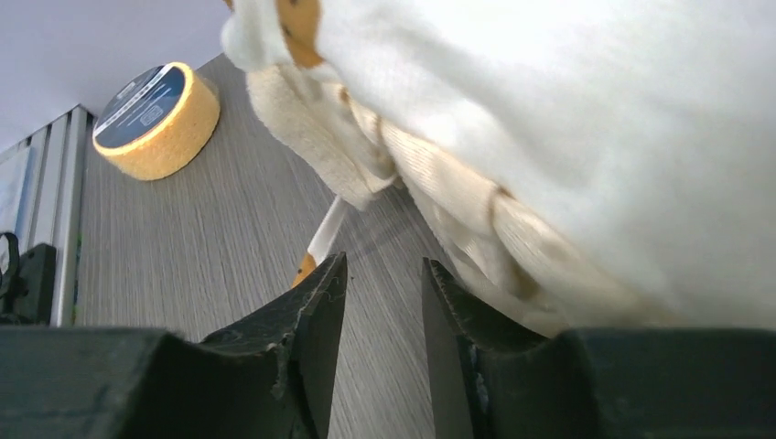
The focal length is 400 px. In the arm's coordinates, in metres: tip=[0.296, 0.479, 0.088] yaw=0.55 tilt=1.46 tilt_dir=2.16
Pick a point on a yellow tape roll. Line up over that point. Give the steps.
Yellow tape roll: at (155, 127)
Going straight down, the gripper lands at: (429, 322)
Offset right in the picture ≈ -0.205 m
Offset up in the picture ≈ 0.167 m
Picture right, in the arm's axes = (cos(yaw), sin(yaw)) = (cos(0.55), sin(0.55)) = (0.853, 0.523)
Picture up, in the arm's axes = (-sin(yaw), cos(yaw)) = (-0.523, 0.853)
Move = offset right * picture right + offset up * picture up = -0.205 * (0.853, 0.523) + 0.167 * (-0.523, 0.853) = (-0.262, 0.035) m
Target = tip + move = (0.296, 0.479) + (-0.262, 0.035) = (0.034, 0.514) m
Length of the move = sqrt((-0.262)^2 + 0.035^2) = 0.264 m
Lined up before the move (within 0.02 m)? 0.264 >= 0.02, so no
